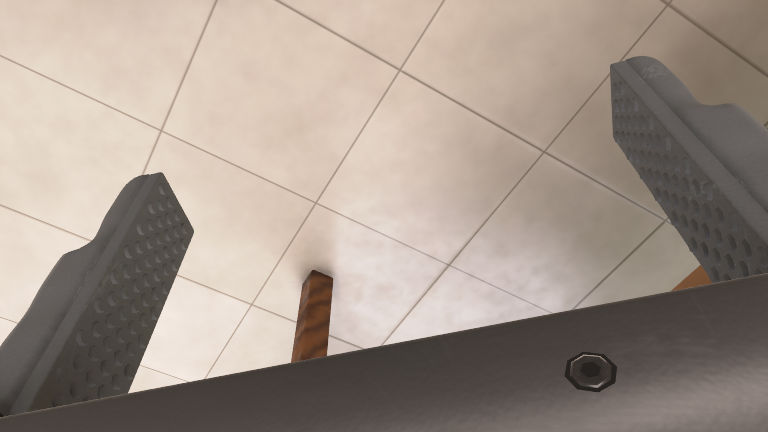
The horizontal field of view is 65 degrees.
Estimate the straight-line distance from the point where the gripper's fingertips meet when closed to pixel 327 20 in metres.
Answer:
0.843

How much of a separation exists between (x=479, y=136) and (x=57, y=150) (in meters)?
0.741

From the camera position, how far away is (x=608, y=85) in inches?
39.65

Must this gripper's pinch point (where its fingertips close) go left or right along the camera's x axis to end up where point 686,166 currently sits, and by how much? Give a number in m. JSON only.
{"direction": "right", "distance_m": 0.052}

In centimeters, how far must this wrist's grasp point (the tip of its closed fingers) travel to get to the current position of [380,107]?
88.9

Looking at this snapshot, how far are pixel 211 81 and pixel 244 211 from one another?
26.0cm

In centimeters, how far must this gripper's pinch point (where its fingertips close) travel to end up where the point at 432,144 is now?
92.5

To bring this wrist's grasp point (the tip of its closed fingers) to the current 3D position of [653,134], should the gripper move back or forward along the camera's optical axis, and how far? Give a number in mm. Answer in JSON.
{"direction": "back", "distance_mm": 33}

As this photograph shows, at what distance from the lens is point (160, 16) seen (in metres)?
0.933

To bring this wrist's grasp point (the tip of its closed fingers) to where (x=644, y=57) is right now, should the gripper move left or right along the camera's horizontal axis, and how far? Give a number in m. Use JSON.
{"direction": "right", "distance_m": 0.058}

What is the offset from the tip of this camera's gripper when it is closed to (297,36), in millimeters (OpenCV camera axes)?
(-136, -267, 801)

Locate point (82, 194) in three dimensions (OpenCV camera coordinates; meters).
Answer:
(-0.556, -0.040, 1.117)

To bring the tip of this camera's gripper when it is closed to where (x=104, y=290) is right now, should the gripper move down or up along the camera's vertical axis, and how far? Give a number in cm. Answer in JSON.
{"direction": "down", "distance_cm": 3.0}

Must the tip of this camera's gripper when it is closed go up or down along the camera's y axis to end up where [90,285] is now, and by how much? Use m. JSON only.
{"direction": "down", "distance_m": 0.029}

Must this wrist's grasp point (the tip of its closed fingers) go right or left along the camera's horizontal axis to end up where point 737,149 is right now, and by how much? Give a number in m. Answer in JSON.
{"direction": "right", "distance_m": 0.058}

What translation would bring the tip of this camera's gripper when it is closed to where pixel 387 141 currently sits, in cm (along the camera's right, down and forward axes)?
(0.6, -11.5, 91.0)

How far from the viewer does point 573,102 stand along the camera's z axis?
1.024 m

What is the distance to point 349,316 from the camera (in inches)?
51.33

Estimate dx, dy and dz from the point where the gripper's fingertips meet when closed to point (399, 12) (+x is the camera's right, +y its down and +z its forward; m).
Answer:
(0.024, -0.298, 0.782)

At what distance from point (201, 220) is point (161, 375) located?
47.1cm
